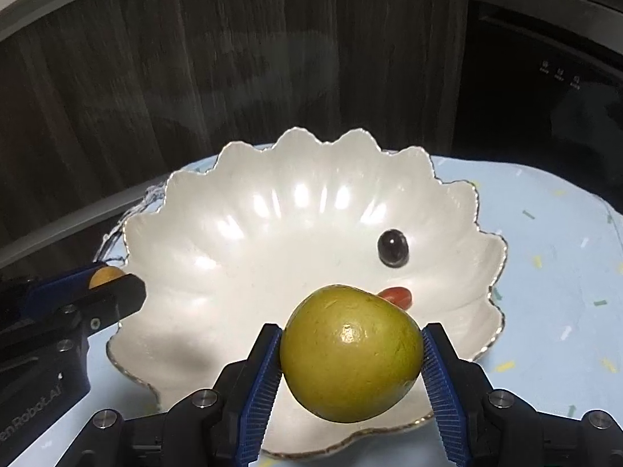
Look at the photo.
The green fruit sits 9.2 cm from the camera.
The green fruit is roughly 4.2 cm across.
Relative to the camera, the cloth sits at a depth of 25.6 cm.
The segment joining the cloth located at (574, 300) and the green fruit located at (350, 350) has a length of 25.4 cm.
